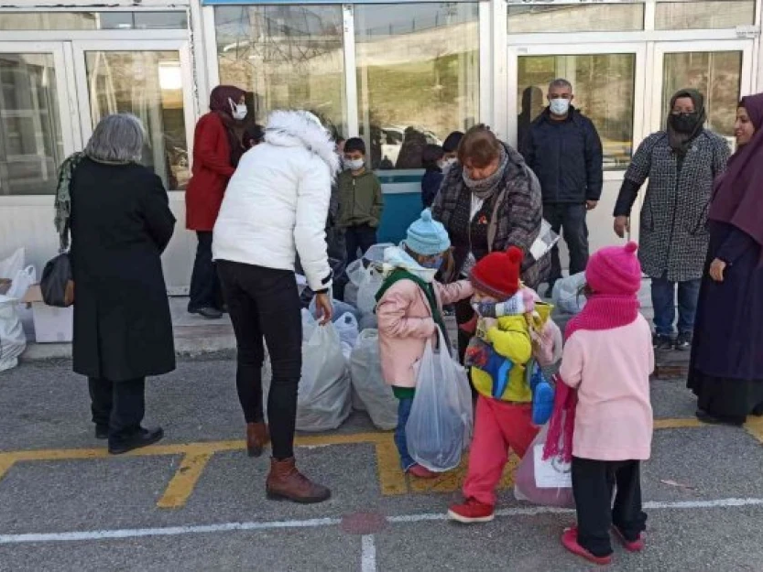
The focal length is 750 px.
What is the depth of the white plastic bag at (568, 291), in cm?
543.0
